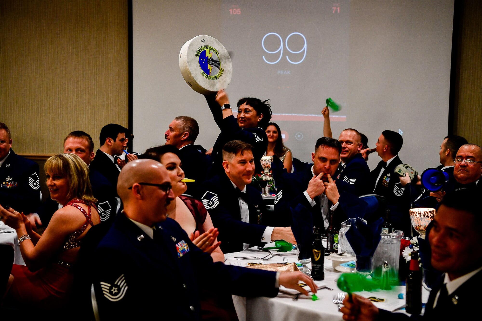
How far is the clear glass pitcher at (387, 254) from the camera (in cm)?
193.9
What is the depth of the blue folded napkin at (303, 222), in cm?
214.6
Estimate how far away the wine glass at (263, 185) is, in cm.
470.7
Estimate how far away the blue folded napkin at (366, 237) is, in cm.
194.3
